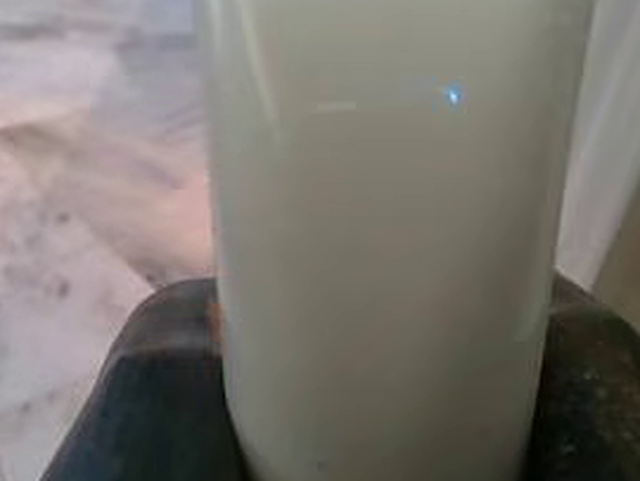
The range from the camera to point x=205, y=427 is 62 mm.
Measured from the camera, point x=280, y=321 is 58 mm away.
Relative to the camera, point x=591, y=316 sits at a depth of 71 mm.
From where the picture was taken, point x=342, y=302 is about 57 mm away.
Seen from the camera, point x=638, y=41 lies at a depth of 712 mm.
